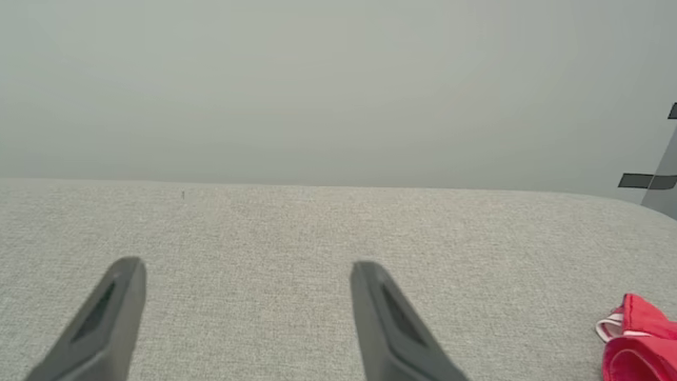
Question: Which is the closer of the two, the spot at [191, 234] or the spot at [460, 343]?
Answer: The spot at [460, 343], it seems.

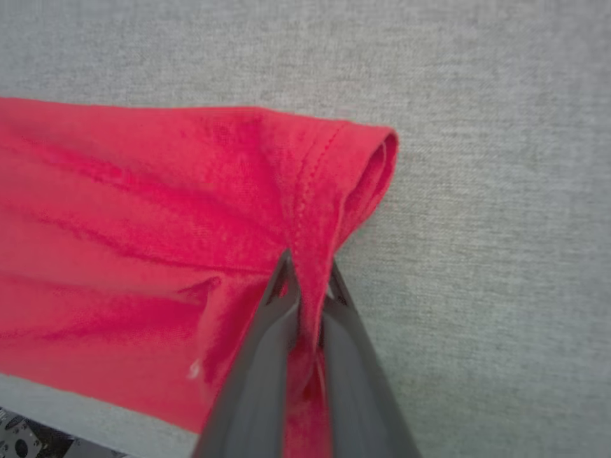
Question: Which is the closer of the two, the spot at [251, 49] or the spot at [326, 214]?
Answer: The spot at [326, 214], it seems.

